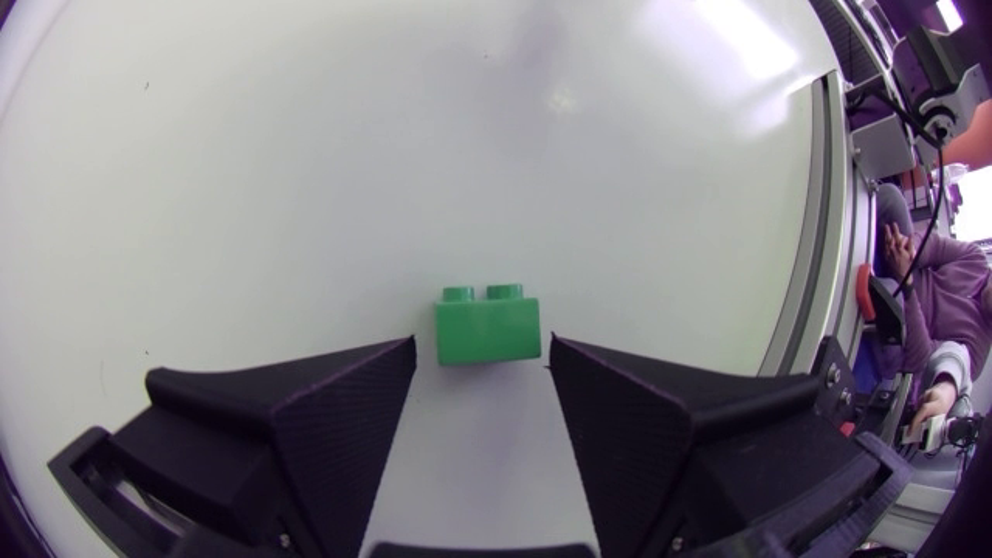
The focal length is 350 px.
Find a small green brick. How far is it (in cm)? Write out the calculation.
Pixel: (489, 324)
Endpoints: (436, 327), (538, 321)
Apparent size = √((538 − 436)² + (327 − 321)²) = 102 px
Physical size ≈ 3.1 cm
Depth = focal length × physical size ÷ apparent size = 350 × 3.1 ÷ 102 = 10.6 cm
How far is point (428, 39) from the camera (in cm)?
14.3
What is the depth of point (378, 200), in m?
0.133
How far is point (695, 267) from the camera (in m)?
0.151
